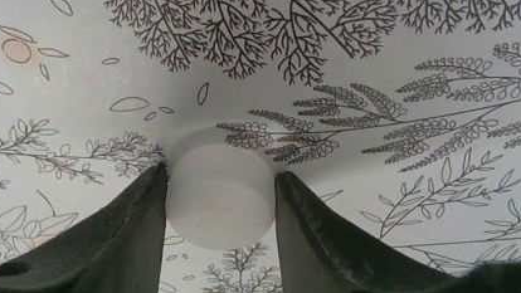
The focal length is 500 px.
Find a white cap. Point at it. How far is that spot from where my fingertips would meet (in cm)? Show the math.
Where the fingertips would meet: pixel (219, 178), depth ≈ 14.9 cm
White cap: pixel (220, 185), depth ≈ 13.5 cm
Forward = object depth - fingertip depth = 13.5 - 14.9 = -1.4 cm
Right of the fingertips ≈ 0.1 cm
Down from the fingertips ≈ 0.0 cm
Total distance = sqrt(forward^2 + right^2 + down^2) = sqrt((-1.4)^2 + 0.1^2 + 0.0^2) = 1.4 cm
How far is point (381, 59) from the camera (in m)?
0.12
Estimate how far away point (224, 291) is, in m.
0.18
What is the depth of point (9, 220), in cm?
16.9
